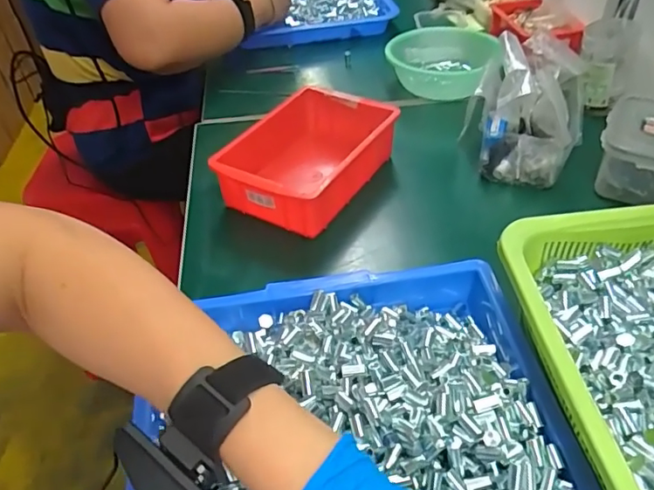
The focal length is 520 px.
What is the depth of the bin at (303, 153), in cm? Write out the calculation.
Opposite edges: (244, 214), (392, 103)
Actual span ≈ 21.2 cm
Span in pixels = sqrt((392 - 244)^2 + (214 - 103)^2) = 185 px
Depth = focal length * actual span / span in pixels = 520 * 21.2 / 185 = 59.6 cm
